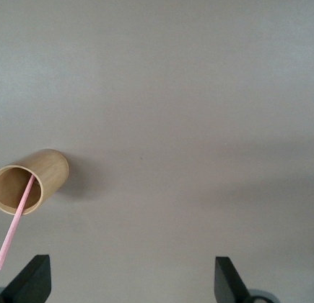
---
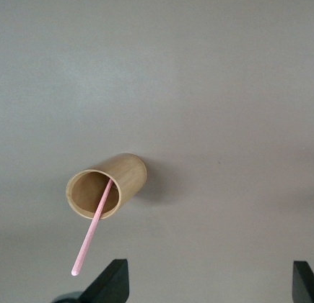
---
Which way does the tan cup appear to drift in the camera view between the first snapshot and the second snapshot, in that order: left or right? right
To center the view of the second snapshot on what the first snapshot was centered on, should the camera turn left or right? right
